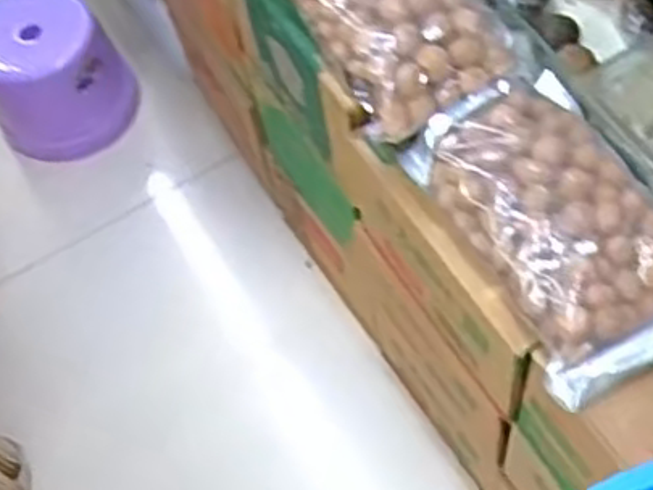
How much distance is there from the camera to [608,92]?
39.51 inches

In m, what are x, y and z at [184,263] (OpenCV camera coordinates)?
(-0.263, 0.035, 1.877)

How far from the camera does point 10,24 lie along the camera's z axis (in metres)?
1.592

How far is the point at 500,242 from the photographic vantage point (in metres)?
0.933

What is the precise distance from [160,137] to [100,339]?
0.378m

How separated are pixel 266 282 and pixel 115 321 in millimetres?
288

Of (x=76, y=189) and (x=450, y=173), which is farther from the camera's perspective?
(x=76, y=189)

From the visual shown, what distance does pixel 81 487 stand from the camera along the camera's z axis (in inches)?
72.87

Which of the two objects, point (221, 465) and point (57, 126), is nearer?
point (57, 126)

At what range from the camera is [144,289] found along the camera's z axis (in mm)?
1849

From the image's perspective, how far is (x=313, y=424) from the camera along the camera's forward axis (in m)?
2.026

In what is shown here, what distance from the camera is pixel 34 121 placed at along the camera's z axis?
5.458 feet

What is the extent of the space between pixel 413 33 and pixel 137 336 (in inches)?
40.35

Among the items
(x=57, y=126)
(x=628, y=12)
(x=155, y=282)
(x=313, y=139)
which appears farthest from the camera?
(x=155, y=282)

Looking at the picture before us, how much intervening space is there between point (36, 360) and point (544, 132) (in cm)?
110.0

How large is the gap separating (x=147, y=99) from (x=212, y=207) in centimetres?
22.5

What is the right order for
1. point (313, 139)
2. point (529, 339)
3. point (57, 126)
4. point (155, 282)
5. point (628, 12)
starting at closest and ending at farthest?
1. point (529, 339)
2. point (628, 12)
3. point (313, 139)
4. point (57, 126)
5. point (155, 282)

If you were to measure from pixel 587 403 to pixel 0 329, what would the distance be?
3.612 ft

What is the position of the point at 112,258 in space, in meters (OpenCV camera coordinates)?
(-0.378, 0.025, 1.796)

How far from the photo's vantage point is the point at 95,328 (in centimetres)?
181.0

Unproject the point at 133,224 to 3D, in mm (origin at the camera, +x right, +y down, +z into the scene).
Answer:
(-343, -36, 1805)

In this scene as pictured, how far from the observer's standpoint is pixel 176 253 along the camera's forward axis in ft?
6.114

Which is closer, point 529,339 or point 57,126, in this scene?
point 529,339
